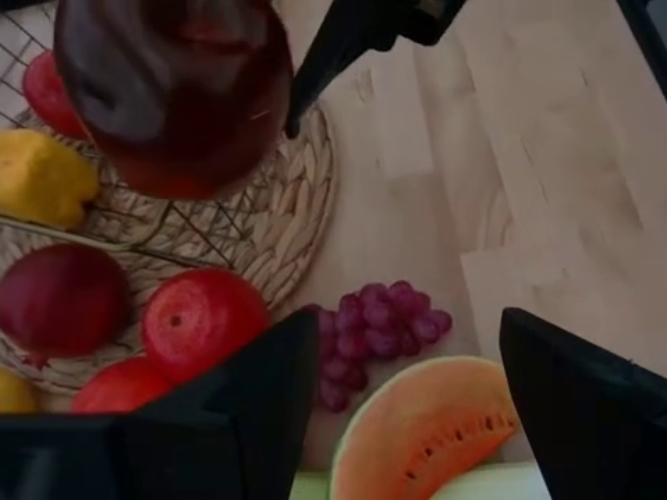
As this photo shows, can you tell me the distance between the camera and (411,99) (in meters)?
0.414

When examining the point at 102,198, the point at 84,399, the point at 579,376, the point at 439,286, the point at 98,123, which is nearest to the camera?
the point at 579,376

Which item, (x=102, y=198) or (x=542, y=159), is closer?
(x=542, y=159)

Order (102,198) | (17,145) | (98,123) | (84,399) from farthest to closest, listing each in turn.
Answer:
(102,198) → (17,145) → (84,399) → (98,123)

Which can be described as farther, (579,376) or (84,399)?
(84,399)

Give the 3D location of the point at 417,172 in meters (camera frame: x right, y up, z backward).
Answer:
(0.072, 0.067, -0.382)

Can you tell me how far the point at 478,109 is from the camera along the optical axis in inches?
15.51

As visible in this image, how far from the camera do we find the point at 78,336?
32.5 cm

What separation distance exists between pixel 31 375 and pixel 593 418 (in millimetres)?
422

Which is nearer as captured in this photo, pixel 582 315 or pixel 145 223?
pixel 582 315

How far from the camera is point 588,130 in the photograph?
1.185 feet

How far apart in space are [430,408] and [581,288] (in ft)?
0.479

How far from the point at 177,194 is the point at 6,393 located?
26.9 cm

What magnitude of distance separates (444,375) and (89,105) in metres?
0.229

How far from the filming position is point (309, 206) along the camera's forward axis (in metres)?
0.381

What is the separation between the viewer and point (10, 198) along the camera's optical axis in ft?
1.189

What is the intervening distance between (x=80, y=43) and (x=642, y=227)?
359mm

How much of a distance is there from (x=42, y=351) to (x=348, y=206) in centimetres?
24.2

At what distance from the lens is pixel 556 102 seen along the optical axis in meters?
0.379

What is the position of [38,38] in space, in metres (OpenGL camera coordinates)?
(-0.349, 0.252, -0.570)

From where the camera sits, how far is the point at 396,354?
30.4 centimetres

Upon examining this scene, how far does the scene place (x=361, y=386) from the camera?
308 mm

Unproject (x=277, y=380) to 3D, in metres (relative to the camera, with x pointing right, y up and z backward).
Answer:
(-0.009, -0.021, -0.074)
